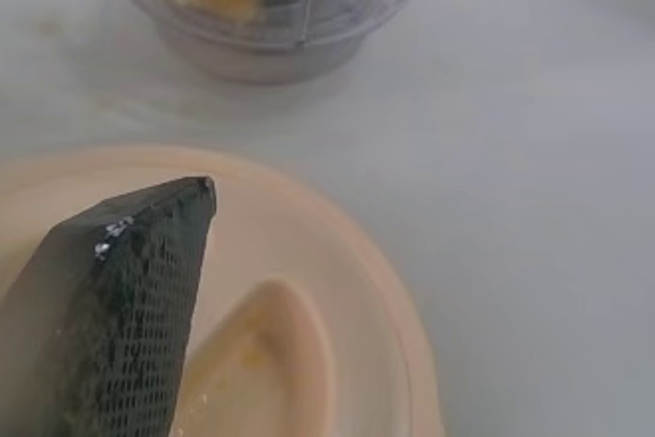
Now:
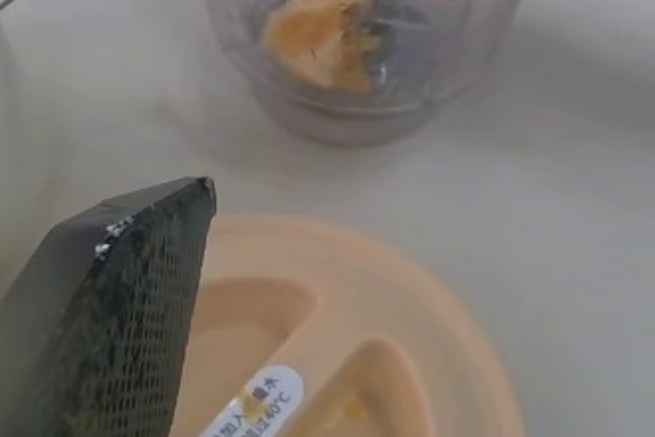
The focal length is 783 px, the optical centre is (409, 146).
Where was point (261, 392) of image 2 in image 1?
hidden
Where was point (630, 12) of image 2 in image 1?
out of view
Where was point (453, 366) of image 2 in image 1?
[360, 307]
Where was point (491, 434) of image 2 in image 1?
[399, 378]
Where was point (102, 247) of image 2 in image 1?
on the gripper
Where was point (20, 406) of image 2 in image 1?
on the gripper
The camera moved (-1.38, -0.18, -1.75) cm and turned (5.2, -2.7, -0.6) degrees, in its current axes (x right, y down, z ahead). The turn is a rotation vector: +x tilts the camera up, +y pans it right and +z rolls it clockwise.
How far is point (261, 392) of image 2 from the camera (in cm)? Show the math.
Match in image 1: hidden, so can't triangulate
Estimated depth ≈ 16.7 cm
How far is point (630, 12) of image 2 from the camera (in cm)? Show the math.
Match in image 1: out of view, so can't triangulate
Estimated depth ≈ 34.9 cm
